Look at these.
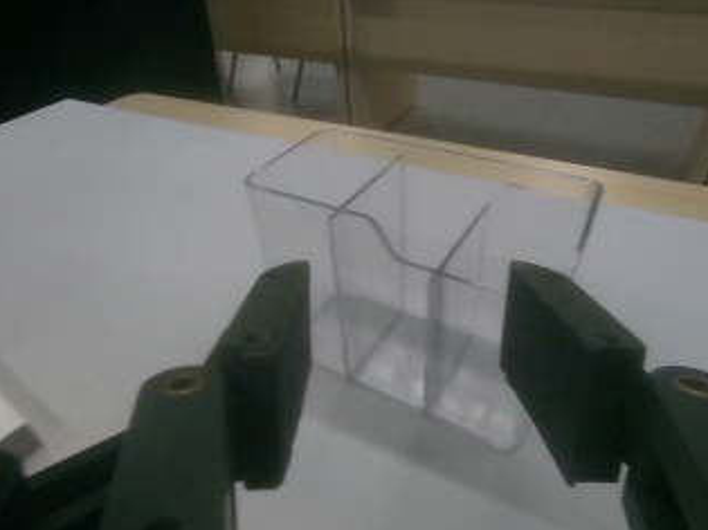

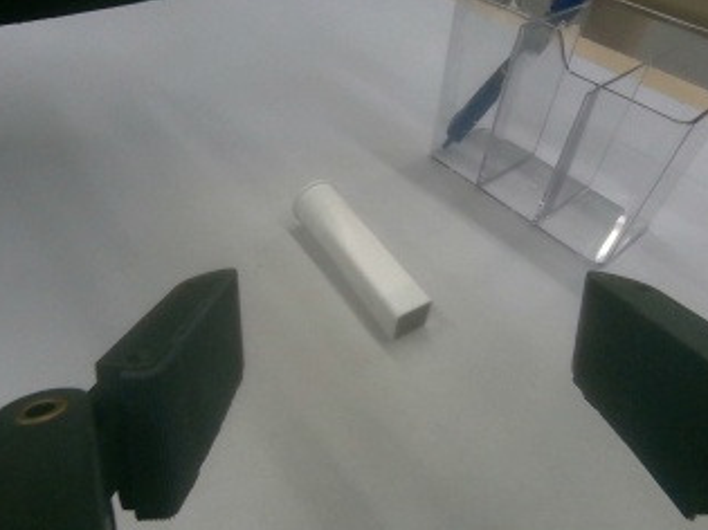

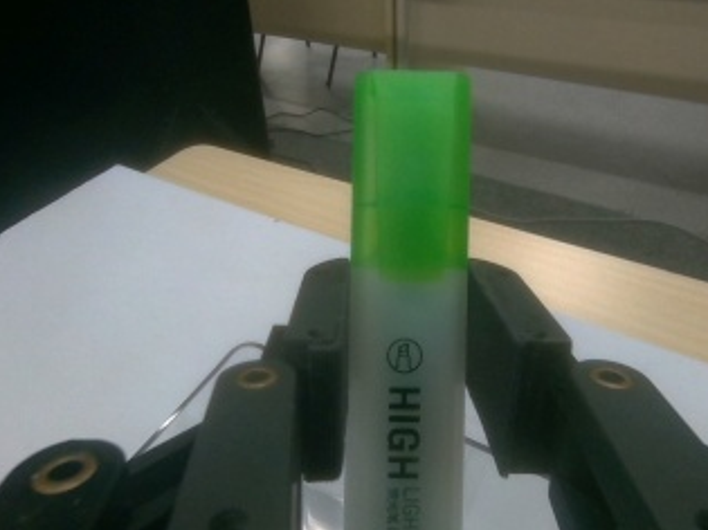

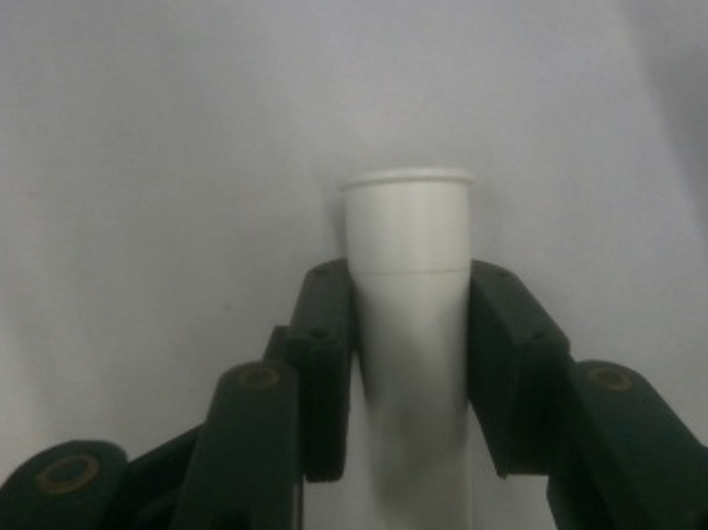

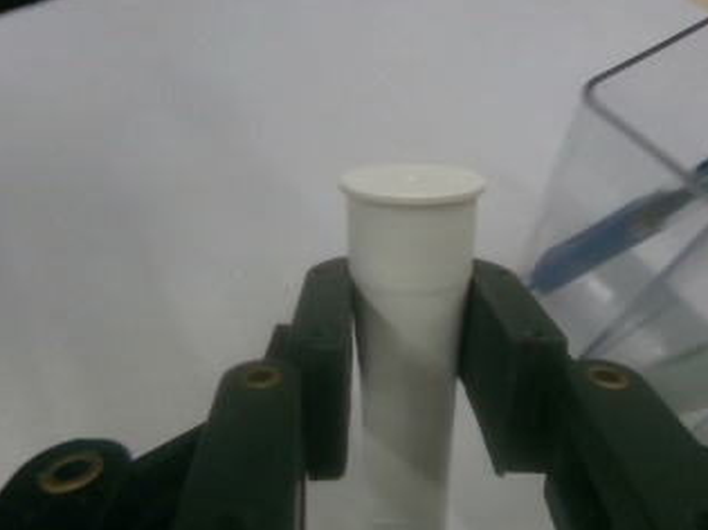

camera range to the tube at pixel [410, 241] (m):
0.073
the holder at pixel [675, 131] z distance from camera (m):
0.155
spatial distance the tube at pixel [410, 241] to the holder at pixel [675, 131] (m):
0.133
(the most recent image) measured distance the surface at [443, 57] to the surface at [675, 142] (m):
0.153
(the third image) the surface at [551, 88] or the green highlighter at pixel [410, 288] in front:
green highlighter at pixel [410, 288]
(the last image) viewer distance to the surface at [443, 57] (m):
0.278
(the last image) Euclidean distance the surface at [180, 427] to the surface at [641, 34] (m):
0.316
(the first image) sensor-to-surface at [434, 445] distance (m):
0.212
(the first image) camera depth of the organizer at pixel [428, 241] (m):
0.268
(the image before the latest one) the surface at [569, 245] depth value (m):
0.110
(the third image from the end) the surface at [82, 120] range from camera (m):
0.917
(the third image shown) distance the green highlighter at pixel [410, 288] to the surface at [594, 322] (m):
0.292
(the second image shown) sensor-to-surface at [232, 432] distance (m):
0.185
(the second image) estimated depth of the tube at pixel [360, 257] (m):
0.221
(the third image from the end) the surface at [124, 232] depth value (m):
0.397
